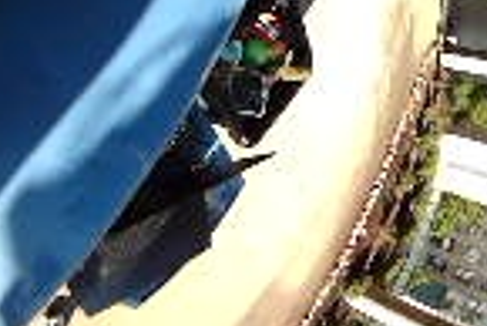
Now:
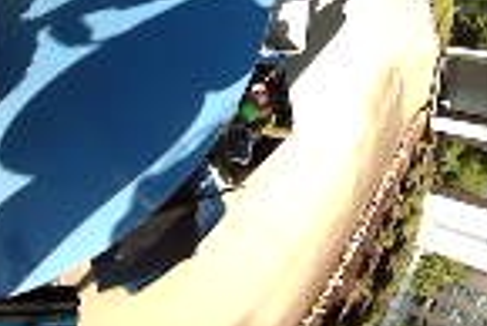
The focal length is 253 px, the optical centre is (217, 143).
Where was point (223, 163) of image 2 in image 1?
[232, 120]
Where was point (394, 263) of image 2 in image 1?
[414, 208]
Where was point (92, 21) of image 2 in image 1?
out of view
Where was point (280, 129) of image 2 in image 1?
[297, 69]
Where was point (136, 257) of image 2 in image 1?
[129, 265]
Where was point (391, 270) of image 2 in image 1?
[412, 215]
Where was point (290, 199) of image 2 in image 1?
[309, 152]
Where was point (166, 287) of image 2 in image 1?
[184, 267]
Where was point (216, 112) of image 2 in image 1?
out of view
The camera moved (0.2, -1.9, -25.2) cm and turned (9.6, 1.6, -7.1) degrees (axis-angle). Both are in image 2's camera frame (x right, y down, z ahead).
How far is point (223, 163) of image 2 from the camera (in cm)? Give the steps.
Same point in image 1: (232, 120)
Lens distortion: small
Without the rotation = (232, 120) rotated by (-9.6, -1.6, 7.1) degrees = (225, 164)
Shift in x = 225 - 223 = 2 px, too small to triangulate
Depth: about 115.0 cm
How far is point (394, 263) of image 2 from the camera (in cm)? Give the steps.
Same point in image 1: (414, 208)
Lens distortion: too large to triangulate
Depth: about 461.6 cm
